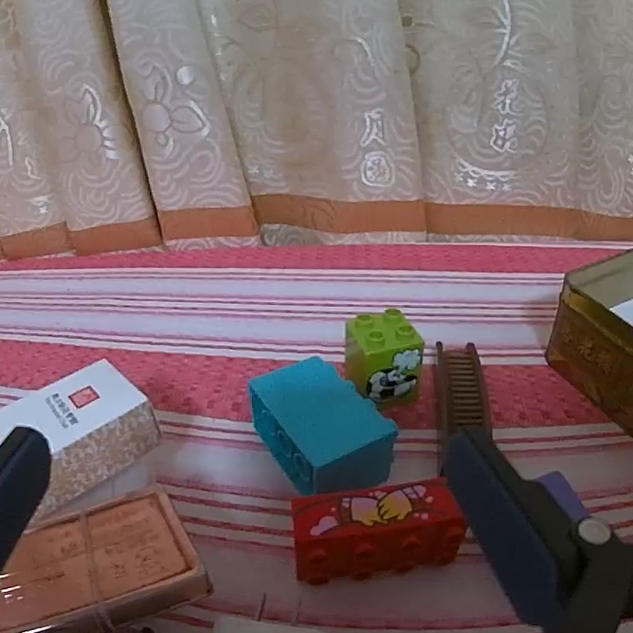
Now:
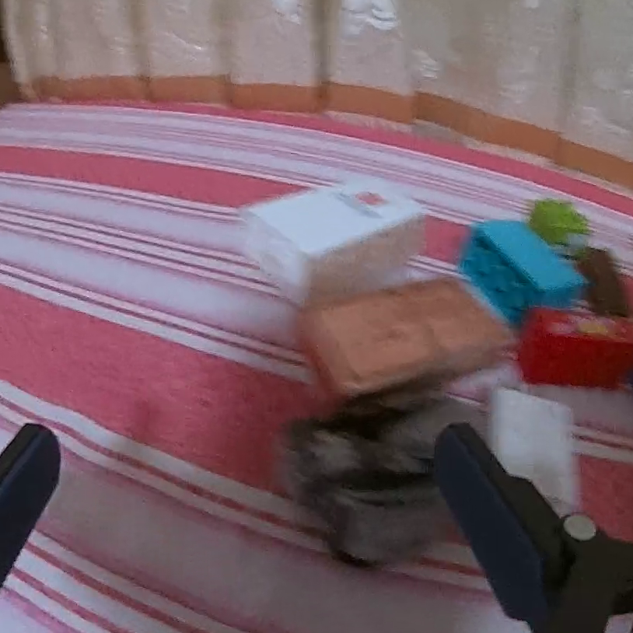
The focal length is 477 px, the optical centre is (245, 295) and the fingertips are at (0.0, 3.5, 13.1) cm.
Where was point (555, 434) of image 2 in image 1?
out of view
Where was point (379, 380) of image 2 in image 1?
out of view
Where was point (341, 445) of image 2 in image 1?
out of view
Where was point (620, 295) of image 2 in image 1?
[480, 409]
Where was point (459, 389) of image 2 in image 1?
[181, 614]
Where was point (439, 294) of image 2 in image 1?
[130, 518]
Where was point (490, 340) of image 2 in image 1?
[170, 576]
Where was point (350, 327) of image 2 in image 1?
[13, 571]
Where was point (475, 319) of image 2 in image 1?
[162, 548]
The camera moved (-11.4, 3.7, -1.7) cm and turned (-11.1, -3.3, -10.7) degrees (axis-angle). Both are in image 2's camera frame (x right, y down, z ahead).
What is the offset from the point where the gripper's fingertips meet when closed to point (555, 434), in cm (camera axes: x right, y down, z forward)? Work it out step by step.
Same point in image 1: out of view, so can't triangulate
Depth by eye ≈ 14.2 cm
Right of the camera ≈ 11.4 cm
Down from the camera ≈ 5.1 cm
From the fingertips = (right, down, depth) − fingertips = (11.4, 5.1, 14.2) − (0.0, 3.5, 13.1) = (11.4, 1.6, 1.1) cm
Between the fingers? no
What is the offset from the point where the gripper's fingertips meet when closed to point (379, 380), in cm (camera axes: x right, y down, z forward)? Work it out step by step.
Same point in image 1: out of view, so can't triangulate
Depth by eye ≈ 13.9 cm
Right of the camera ≈ 4.1 cm
Down from the camera ≈ 2.6 cm
From the fingertips = (right, down, depth) − fingertips = (4.1, 2.6, 13.9) − (0.0, 3.5, 13.1) = (4.1, -0.9, 0.8) cm
Between the fingers? maybe
